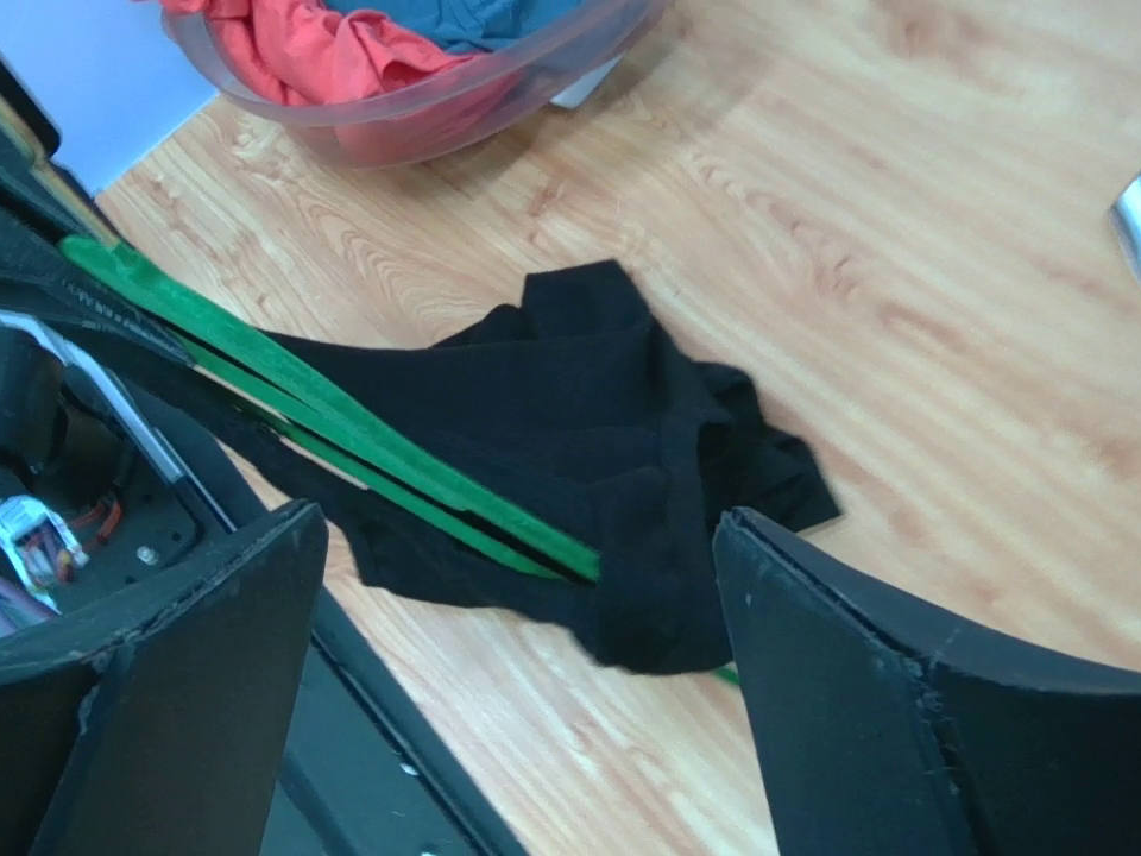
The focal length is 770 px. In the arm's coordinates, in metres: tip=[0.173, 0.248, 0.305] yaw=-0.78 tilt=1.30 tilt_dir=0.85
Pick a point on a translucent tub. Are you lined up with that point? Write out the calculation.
Translucent tub: pixel (415, 123)
Where the gripper would land, going straight down: (641, 672)
Error right in the picture ≈ -0.107 m
Error up in the picture ≈ 0.312 m
Picture right, in the arm's axes = (cos(yaw), sin(yaw)) = (cos(-0.78), sin(-0.78)) = (0.711, -0.703)
Picture up, in the arm's axes = (-sin(yaw), cos(yaw)) = (0.703, 0.711)
Move = error right * picture right + error up * picture up = -0.107 * (0.711, -0.703) + 0.312 * (0.703, 0.711) = (0.143, 0.297) m
Goal = tip + move = (0.173, 0.248) + (0.143, 0.297) = (0.316, 0.545) m
Distance to move = sqrt(0.143^2 + 0.297^2) = 0.330 m
Lined up (within 0.02 m)? 0.330 >= 0.02, so no
